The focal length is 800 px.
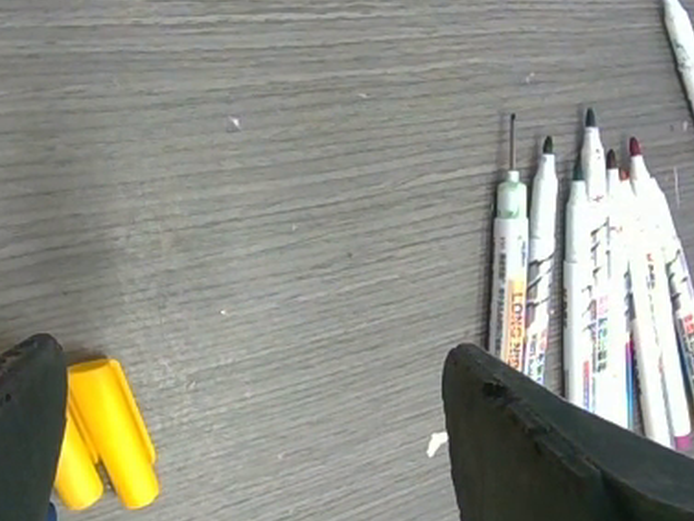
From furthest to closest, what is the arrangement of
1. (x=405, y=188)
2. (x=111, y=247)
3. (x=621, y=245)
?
(x=621, y=245), (x=405, y=188), (x=111, y=247)

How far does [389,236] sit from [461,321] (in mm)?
44

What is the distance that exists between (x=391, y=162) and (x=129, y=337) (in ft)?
0.321

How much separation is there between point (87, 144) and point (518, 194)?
14.6 cm

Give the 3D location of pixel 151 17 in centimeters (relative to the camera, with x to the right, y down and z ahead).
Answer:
(-5.0, -6.2, 20.0)

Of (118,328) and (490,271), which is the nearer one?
(118,328)

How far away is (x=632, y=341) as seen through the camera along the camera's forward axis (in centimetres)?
32.6

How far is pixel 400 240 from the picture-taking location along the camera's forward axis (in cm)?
25.7

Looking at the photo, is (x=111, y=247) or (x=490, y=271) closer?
(x=111, y=247)

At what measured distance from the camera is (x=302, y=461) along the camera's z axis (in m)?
0.243

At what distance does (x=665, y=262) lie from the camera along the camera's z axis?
32.9 centimetres

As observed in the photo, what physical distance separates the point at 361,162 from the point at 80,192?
0.088m

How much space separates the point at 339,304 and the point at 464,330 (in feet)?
0.180

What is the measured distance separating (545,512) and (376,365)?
159 mm

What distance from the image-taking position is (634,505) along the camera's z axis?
7.7 centimetres

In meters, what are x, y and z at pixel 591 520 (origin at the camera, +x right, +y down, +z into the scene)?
(0.025, 0.027, 0.085)

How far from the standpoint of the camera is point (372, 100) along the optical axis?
244 mm

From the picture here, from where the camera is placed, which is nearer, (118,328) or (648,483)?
(648,483)

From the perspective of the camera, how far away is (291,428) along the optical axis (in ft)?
0.785

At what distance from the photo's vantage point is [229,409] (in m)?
0.226

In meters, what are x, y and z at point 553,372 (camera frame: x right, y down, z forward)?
(0.076, 0.042, 0.307)

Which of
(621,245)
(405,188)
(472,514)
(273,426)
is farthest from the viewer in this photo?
(621,245)

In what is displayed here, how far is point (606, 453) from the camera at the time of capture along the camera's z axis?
0.306 feet
